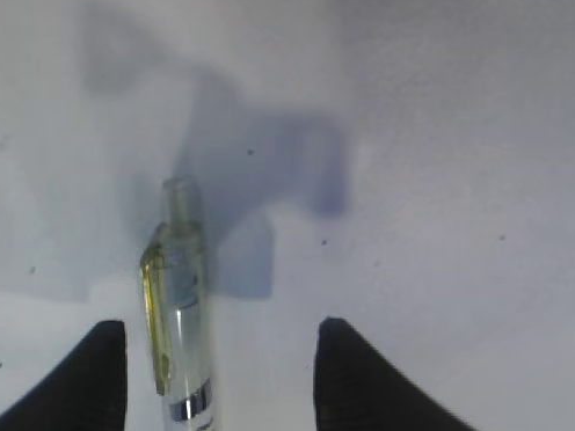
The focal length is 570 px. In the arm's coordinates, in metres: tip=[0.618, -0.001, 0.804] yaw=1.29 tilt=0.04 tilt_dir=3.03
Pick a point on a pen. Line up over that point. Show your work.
Pen: pixel (183, 347)
Where the gripper would land: (220, 302)
Error right in the image ≈ -0.009 m
Error up in the image ≈ -0.008 m
Image right, in the arm's axes = (cos(yaw), sin(yaw)) = (cos(1.29), sin(1.29)) = (0.277, 0.961)
Image up, in the arm's axes = (-sin(yaw), cos(yaw)) = (-0.961, 0.277)
Move = error right × image right + error up × image up = -0.009 × (0.277, 0.961) + (-0.008) × (-0.961, 0.277) = (0.005, -0.011) m
Goal = tip + move = (0.618, -0.001) + (0.005, -0.011) = (0.623, -0.012) m
Length of the move = √(0.005² + (-0.011)²) = 0.012 m
Lined up already (within 0.02 m)? 0.012 < 0.02, so yes
